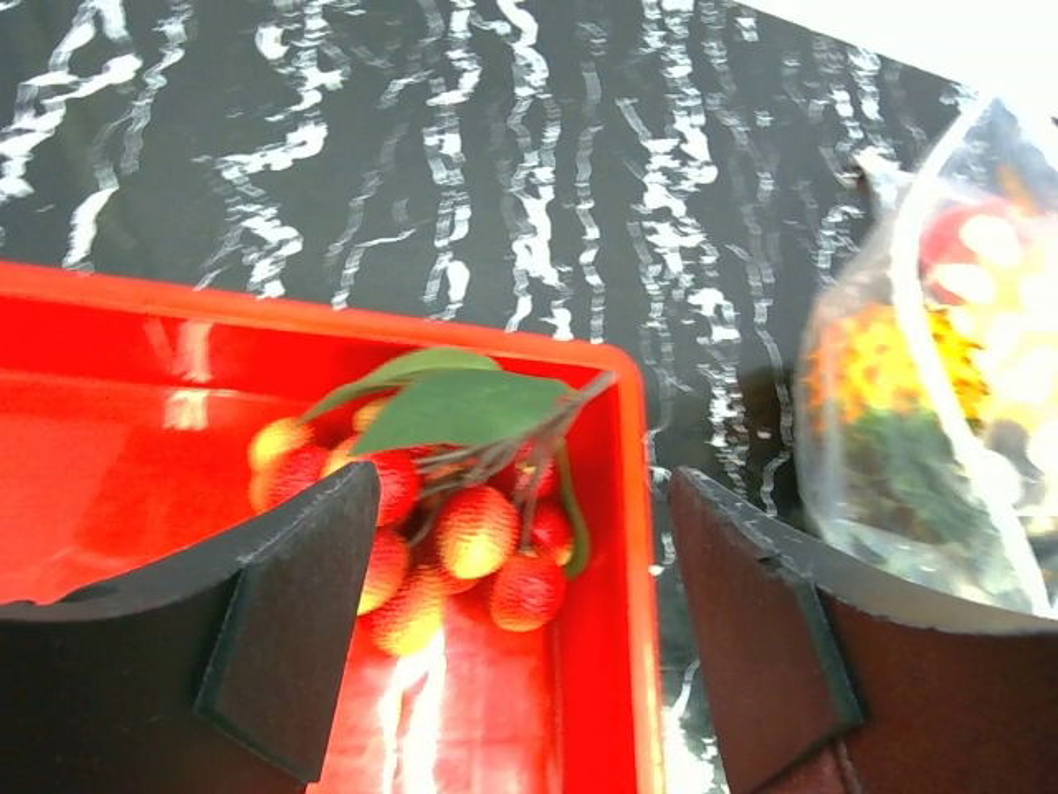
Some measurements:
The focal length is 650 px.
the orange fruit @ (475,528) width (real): 4 cm.
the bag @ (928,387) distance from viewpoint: 26 cm.
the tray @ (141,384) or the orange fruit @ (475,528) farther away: The tray.
